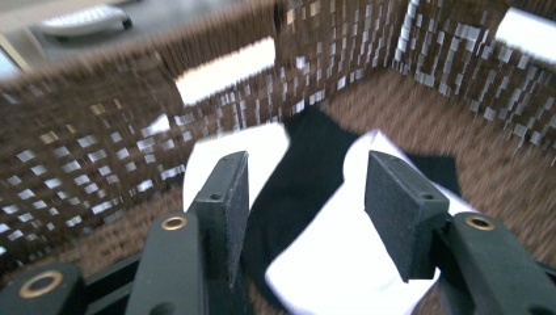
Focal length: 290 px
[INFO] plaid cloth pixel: Not in this picture.
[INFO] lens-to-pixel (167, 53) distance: 6.4 inches.
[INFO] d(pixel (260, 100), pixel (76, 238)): 6.6 inches.
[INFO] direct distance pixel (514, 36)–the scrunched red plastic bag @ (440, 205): No scrunched red plastic bag in this image.
